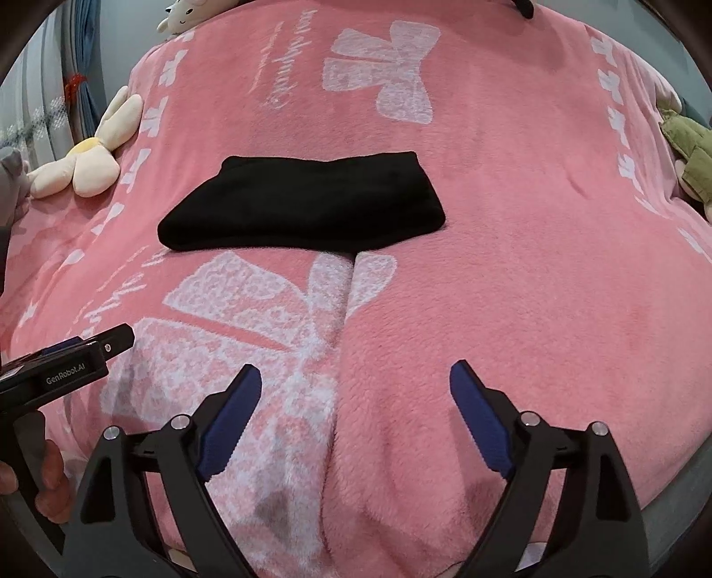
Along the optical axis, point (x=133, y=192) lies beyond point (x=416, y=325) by 27 centimeters.
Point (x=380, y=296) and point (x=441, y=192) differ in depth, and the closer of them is point (x=380, y=296).
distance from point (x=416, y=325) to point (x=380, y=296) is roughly 4 centimeters
